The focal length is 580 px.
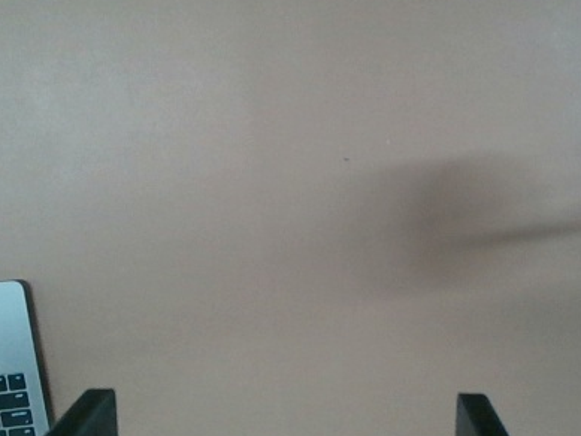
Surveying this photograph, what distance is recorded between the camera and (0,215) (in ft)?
1.901

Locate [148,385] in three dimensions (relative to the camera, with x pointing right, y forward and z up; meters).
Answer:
(-0.140, 0.590, -0.166)

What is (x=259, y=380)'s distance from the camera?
579 millimetres

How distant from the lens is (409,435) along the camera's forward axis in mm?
573

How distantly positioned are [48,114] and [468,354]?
465 mm

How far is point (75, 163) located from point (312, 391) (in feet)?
1.049

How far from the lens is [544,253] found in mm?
538

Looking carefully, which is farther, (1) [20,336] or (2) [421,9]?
(1) [20,336]

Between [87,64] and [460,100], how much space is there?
0.353 m

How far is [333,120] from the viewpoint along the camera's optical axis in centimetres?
53.9

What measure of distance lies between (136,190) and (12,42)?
0.181m

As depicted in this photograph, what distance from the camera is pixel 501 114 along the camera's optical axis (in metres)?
0.525

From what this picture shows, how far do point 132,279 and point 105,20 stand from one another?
249 millimetres

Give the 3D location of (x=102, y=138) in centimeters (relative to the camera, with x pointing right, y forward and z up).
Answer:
(-17.9, 56.0, 7.7)

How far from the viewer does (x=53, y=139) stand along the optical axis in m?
0.564

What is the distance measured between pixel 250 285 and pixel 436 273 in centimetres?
18.0

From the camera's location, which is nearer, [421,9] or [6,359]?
[421,9]

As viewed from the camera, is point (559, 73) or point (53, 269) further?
point (53, 269)

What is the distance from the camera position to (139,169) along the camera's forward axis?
0.561 metres

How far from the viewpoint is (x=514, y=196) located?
1.752 ft

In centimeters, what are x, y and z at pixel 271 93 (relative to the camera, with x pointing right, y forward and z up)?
(-1.8, 54.1, 11.7)
